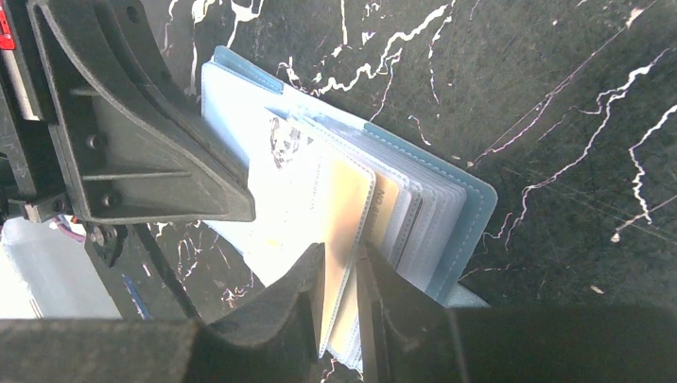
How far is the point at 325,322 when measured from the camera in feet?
0.59

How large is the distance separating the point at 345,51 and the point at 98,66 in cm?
10.5

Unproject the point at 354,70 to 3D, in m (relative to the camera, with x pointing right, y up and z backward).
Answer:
(0.006, 0.047, -0.161)

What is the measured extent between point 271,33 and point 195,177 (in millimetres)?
75

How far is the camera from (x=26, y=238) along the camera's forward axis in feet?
2.10

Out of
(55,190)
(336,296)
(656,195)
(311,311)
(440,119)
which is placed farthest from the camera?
(55,190)

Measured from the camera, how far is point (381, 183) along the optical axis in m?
0.14

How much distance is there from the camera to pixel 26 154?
181mm

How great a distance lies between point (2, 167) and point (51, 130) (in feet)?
0.75

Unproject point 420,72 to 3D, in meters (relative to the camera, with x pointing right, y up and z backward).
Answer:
(0.029, 0.042, -0.143)

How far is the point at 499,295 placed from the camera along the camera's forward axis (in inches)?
5.63

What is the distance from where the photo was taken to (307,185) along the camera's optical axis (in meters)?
0.17

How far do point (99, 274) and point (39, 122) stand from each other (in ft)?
0.99

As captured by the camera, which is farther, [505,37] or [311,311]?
[505,37]

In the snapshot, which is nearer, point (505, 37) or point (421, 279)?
point (505, 37)

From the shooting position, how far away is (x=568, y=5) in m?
0.11

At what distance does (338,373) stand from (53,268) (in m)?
0.54

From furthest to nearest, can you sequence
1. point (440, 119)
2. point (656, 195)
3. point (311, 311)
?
1. point (440, 119)
2. point (656, 195)
3. point (311, 311)

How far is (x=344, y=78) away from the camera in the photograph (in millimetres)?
165

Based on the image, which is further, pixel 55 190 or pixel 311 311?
pixel 55 190

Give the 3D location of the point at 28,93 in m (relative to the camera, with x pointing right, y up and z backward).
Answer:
(-0.128, 0.041, -0.171)

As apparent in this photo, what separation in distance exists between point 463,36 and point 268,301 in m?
0.10

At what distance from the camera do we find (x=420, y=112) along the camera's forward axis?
14.7cm
